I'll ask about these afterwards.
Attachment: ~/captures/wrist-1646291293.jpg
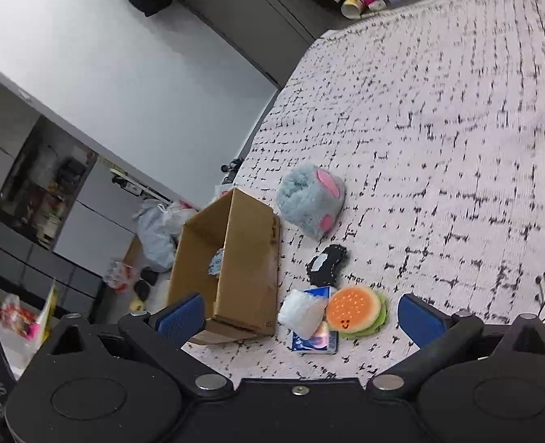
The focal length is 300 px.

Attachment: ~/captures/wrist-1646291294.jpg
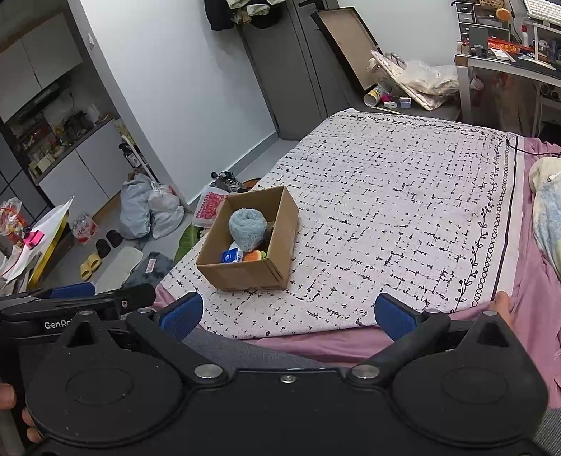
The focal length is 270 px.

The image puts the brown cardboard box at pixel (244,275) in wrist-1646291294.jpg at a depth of 17.9 inches.
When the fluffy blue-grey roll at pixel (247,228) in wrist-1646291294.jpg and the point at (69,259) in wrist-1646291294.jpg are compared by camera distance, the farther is the point at (69,259) in wrist-1646291294.jpg.
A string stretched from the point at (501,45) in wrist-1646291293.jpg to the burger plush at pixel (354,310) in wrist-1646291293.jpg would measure 15.7 inches.
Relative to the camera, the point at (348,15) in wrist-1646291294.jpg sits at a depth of 36.3 inches.
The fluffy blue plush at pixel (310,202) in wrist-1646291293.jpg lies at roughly 14.0 inches from the camera.
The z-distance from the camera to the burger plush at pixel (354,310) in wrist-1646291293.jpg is 10.1 inches.
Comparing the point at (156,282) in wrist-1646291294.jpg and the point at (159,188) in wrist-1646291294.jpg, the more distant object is the point at (159,188) in wrist-1646291294.jpg.
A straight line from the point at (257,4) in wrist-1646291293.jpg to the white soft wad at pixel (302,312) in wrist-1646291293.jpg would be 56.9 inches long.
